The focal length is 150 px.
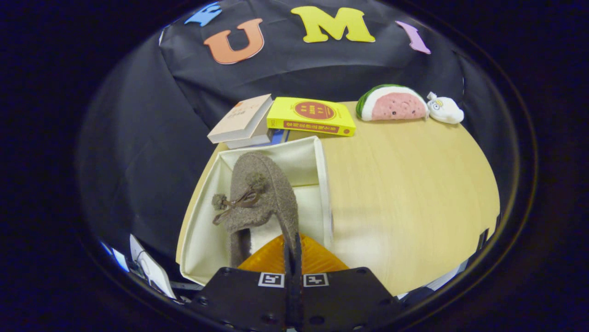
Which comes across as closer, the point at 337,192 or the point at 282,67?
the point at 337,192

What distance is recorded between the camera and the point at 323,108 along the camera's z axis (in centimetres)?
46.2

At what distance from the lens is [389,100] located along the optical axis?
0.379 metres

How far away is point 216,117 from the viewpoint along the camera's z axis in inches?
30.86

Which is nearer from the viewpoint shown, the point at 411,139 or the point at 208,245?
the point at 208,245

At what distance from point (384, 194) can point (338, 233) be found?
5.50 inches

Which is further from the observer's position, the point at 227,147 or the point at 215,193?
the point at 227,147

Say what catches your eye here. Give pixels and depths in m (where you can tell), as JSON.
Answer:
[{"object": "bench", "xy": [414, 184], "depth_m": 0.277}, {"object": "open storage box", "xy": [202, 240], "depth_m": 0.170}, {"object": "yellow book", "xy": [313, 115], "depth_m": 0.423}, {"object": "small white plush toy", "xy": [444, 110]}, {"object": "beige book", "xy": [241, 120], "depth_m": 0.434}, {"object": "brown woolly shoe", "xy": [266, 194]}]

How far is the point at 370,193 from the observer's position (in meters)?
0.300

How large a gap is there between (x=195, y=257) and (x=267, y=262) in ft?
0.532

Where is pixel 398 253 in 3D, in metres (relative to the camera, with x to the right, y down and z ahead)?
(0.195, 0.191, 0.188)

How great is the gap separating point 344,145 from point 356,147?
0.036 meters

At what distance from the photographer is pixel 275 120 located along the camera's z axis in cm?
41.0

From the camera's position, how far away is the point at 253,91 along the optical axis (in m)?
0.667

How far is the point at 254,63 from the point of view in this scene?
20.95 inches

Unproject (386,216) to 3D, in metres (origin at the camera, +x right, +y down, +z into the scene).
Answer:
(0.181, 0.114, 0.253)

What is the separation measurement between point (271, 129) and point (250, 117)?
0.086 meters

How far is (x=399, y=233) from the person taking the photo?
218mm
